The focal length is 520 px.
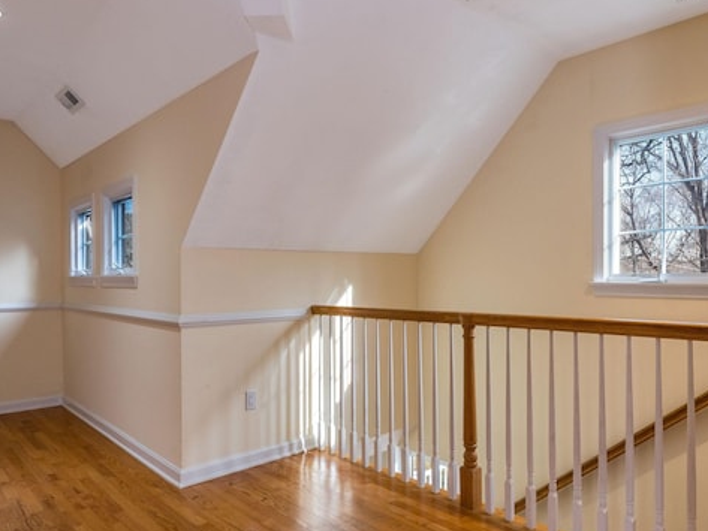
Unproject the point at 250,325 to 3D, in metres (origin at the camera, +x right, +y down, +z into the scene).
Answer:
(-0.62, 0.36, 3.12)

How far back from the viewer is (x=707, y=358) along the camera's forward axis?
2714 mm

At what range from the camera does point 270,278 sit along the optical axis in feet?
10.6

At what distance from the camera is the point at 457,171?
3667mm

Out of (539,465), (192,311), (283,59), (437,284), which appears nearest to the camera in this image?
(283,59)

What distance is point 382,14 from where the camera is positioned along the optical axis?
2433 millimetres

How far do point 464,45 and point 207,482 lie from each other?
2.75m

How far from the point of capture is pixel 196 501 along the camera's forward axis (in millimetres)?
2610

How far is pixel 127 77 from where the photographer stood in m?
3.03

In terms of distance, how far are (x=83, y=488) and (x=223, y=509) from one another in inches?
34.5

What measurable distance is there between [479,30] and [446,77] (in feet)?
0.92

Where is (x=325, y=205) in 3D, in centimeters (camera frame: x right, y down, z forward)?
(-18, -37, 325)

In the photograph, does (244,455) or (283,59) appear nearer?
(283,59)

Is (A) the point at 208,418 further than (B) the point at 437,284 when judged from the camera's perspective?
No

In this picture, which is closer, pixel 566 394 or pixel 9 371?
pixel 566 394

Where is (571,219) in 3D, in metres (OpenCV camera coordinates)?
(1.35, -0.29, 3.27)

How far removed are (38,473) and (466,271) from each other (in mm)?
3041

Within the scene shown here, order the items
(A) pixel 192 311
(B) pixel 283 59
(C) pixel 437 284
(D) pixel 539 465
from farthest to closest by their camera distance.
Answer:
1. (C) pixel 437 284
2. (D) pixel 539 465
3. (A) pixel 192 311
4. (B) pixel 283 59

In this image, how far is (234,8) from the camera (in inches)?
87.6

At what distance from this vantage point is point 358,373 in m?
3.66

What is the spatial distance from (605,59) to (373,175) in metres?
1.52

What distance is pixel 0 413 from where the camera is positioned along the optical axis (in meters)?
4.33

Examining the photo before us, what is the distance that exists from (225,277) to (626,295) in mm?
2320
